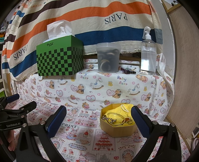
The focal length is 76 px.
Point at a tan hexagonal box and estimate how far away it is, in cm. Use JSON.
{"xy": [117, 129], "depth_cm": 15.1}
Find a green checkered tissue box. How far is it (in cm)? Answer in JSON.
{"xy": [59, 58], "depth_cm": 21.7}
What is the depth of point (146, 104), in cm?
25.8
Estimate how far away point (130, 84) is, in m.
0.24
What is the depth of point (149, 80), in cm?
22.6
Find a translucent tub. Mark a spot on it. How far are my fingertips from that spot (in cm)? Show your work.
Where the fingertips would meet: at (99, 104), depth ≈ 12.9 cm
Translucent tub: at (108, 58), depth ≈ 24.4 cm
Ahead = object depth - fingertip depth = 24.4 - 12.9 = 11.5 cm
Right of the fingertips ≈ 3.0 cm
Down from the fingertips ≈ -12.2 cm
Total distance = √(ahead² + right² + down²) = √(11.5² + 3.0² + (-12.2)²) = 17.0 cm
